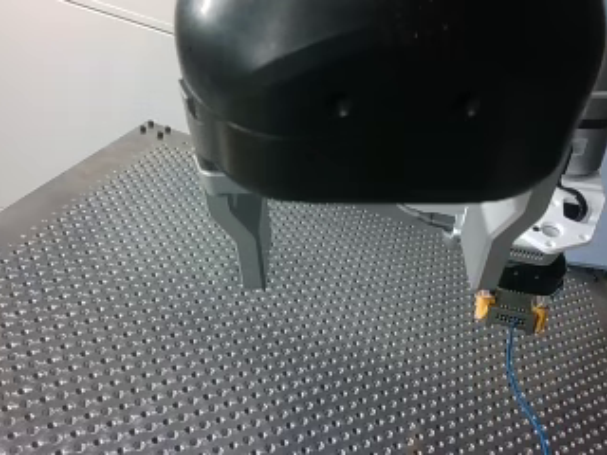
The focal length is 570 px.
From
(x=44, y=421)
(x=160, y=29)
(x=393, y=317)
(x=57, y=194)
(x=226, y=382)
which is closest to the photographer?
(x=44, y=421)

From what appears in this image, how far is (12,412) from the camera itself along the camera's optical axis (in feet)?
1.54

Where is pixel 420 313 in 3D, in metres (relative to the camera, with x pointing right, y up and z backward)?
(0.147, -0.108, -0.715)

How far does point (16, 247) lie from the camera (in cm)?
64.4

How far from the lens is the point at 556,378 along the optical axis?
2.191 ft

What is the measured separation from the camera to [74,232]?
693 millimetres

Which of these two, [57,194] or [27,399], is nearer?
[27,399]

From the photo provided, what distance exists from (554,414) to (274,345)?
314 mm

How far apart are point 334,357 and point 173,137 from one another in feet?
1.72

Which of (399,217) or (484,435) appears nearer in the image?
(484,435)

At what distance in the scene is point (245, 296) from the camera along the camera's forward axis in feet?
2.17

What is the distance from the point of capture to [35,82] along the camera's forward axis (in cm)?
146.5

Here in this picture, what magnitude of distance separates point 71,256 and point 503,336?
0.52 metres

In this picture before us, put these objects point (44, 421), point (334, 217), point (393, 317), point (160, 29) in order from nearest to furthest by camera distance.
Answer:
point (44, 421)
point (393, 317)
point (334, 217)
point (160, 29)

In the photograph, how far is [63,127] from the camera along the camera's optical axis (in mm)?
1513

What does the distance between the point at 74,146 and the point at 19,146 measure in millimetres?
164

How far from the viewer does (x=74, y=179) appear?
0.79 meters

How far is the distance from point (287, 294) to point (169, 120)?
87.9 centimetres

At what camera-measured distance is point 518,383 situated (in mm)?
644

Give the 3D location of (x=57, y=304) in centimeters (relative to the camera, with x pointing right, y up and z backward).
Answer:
(-24.4, -7.7, -58.4)

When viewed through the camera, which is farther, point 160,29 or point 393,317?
point 160,29

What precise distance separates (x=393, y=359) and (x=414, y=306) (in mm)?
116

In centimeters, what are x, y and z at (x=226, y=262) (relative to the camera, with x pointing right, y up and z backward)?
(-9.4, -4.3, -71.1)
